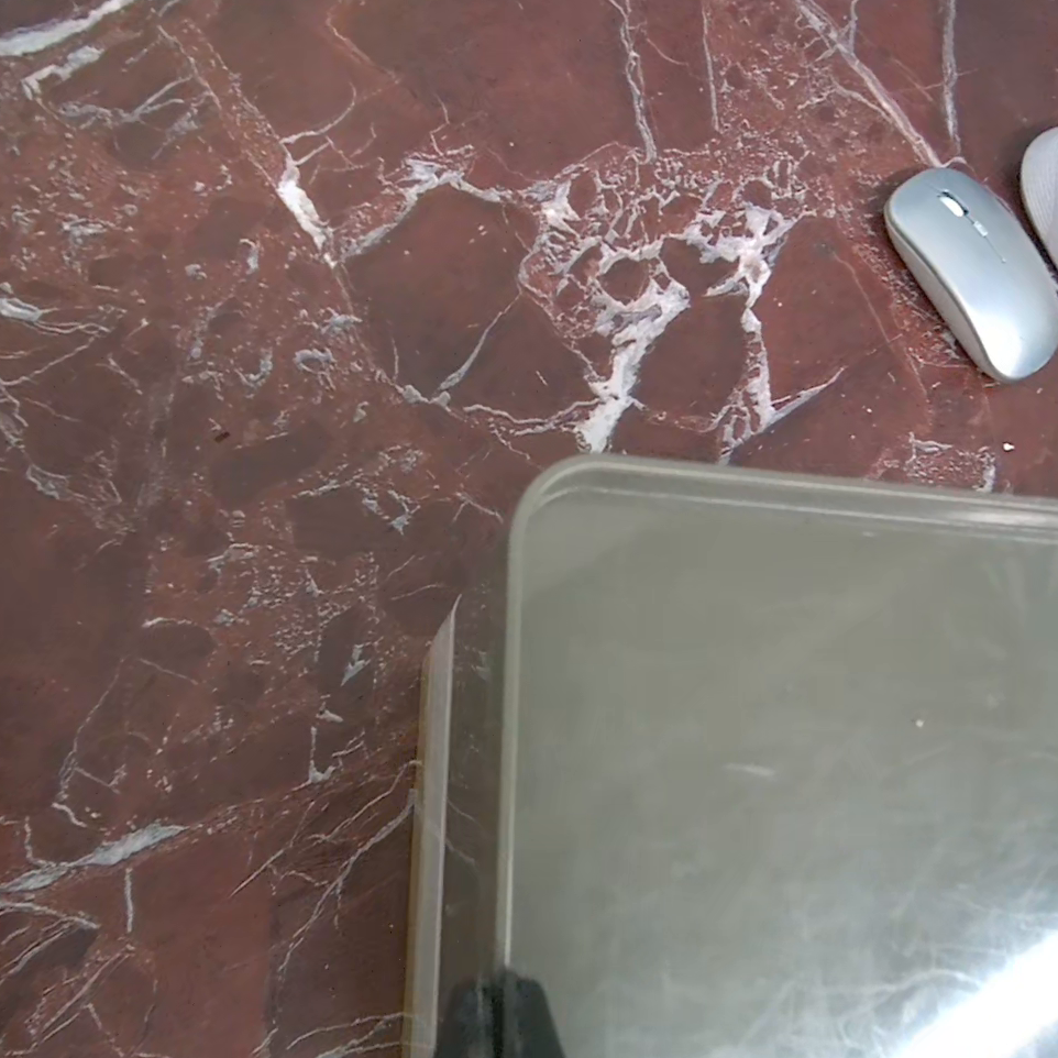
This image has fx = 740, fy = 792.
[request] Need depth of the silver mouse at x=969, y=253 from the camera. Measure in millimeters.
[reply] ~366 mm.
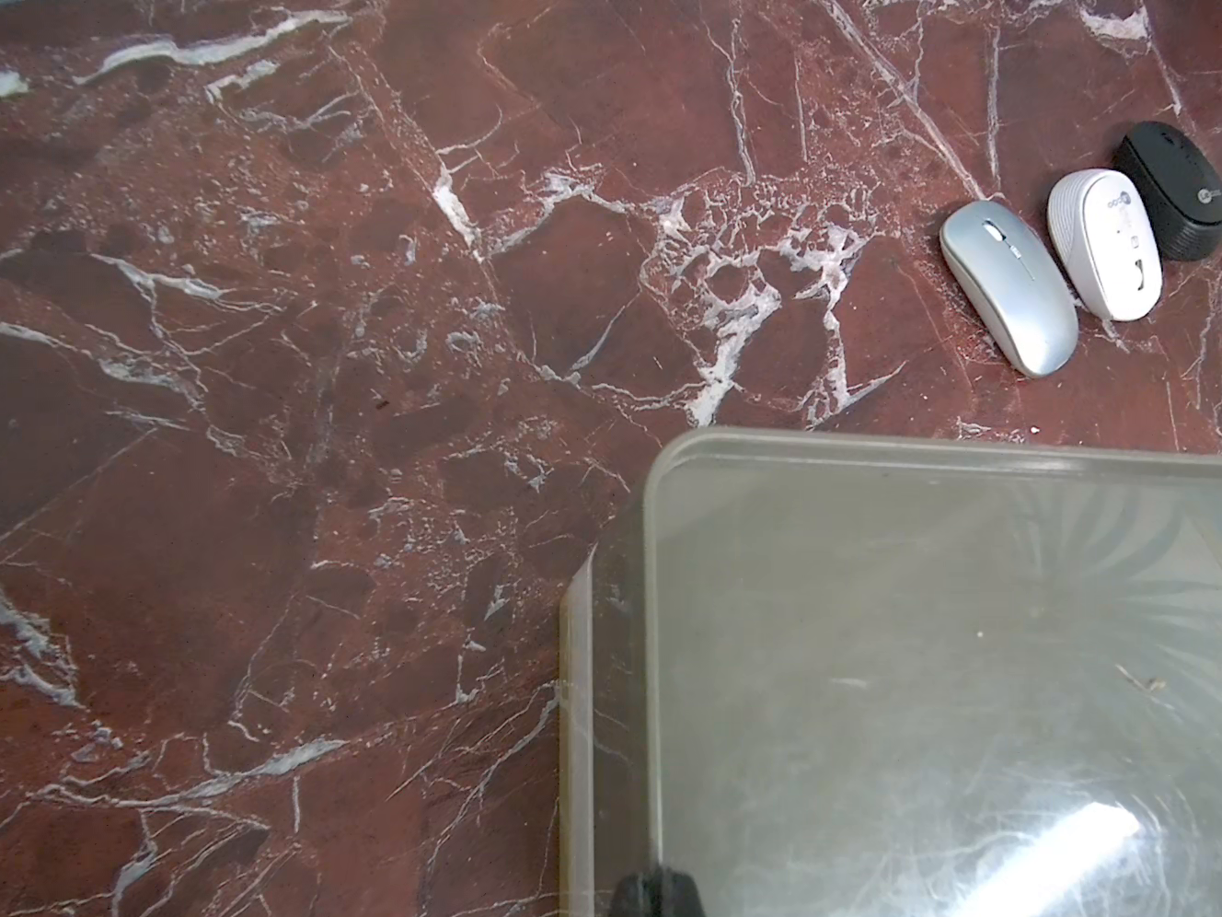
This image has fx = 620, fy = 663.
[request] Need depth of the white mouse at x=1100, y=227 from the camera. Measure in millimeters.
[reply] ~393 mm.
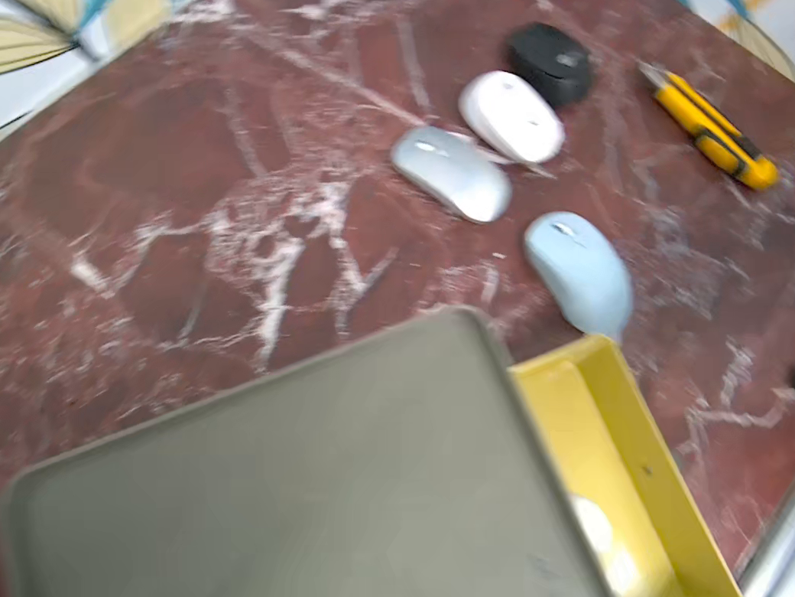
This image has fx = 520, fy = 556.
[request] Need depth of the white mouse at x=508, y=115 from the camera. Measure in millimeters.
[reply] ~482 mm.
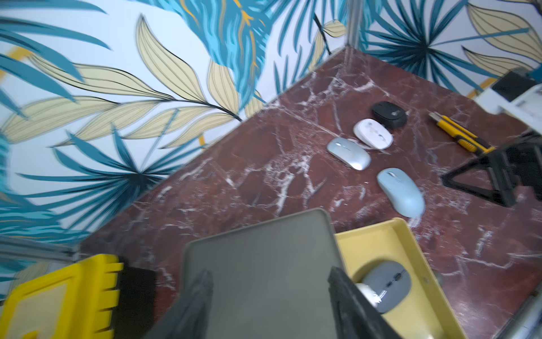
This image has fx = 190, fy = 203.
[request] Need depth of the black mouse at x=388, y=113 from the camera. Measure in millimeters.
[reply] ~521 mm.
